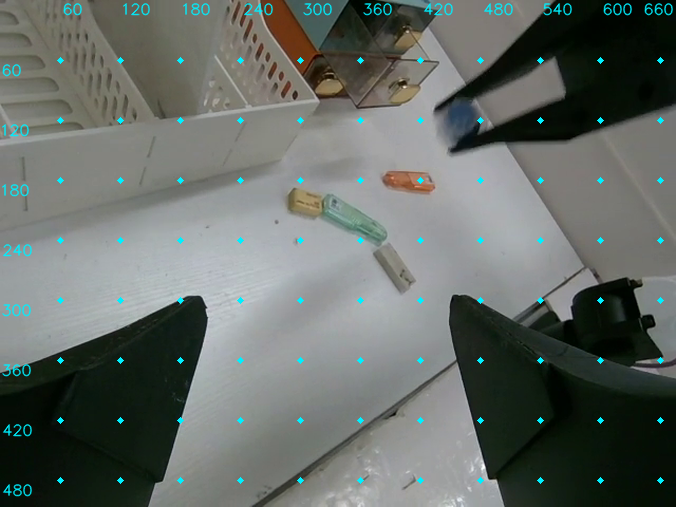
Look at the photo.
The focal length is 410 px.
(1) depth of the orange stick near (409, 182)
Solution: approx. 541 millimetres
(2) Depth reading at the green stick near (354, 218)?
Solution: approx. 451 millimetres
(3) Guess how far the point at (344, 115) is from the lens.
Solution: approx. 551 millimetres
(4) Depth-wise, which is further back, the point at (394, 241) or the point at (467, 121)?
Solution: the point at (394, 241)
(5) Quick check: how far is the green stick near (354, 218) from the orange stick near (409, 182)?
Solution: approx. 130 millimetres
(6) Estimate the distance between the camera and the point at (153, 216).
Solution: approx. 343 millimetres
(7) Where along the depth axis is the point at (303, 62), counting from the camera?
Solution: approx. 456 millimetres
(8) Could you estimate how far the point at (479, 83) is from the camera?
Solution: approx. 240 millimetres
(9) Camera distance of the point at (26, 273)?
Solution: approx. 276 millimetres
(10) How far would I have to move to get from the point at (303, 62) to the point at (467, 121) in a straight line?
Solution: approx. 276 millimetres
